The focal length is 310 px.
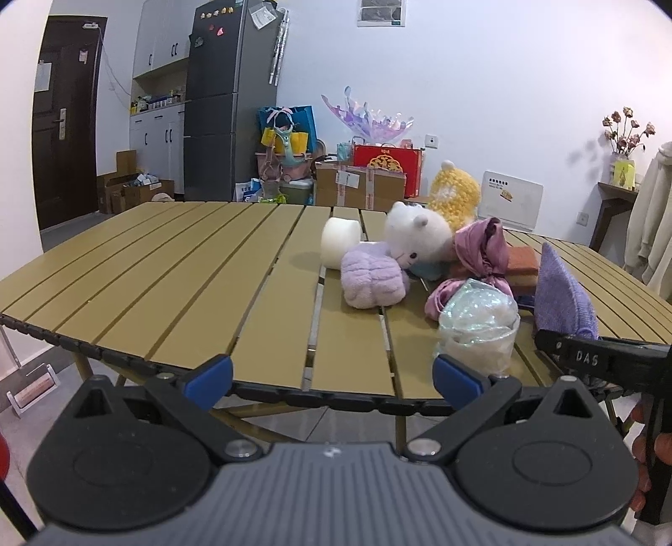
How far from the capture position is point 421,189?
6.809ft

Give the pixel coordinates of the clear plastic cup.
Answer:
(479, 332)

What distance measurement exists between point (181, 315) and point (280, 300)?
0.316 ft

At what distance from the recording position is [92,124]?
2195mm

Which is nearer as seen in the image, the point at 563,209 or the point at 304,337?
the point at 304,337

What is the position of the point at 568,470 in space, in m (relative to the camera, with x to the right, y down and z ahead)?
(0.047, 0.038, 0.041)

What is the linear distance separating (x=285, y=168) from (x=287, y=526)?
7.378 ft

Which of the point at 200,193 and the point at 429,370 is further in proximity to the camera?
the point at 200,193

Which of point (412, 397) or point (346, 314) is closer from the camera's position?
point (412, 397)

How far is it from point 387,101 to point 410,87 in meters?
0.204

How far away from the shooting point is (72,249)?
38.3 cm

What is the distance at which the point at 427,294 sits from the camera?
328mm

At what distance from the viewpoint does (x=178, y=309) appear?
265mm

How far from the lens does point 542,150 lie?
165.8 centimetres

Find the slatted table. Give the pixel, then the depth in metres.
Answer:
(168,269), 0.342 metres

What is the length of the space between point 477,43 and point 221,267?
2305 millimetres

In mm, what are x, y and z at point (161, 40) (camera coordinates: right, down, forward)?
(-1733, -2394, 2078)

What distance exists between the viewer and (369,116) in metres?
2.006

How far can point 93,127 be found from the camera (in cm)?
222.6

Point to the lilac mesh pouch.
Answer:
(563, 294)
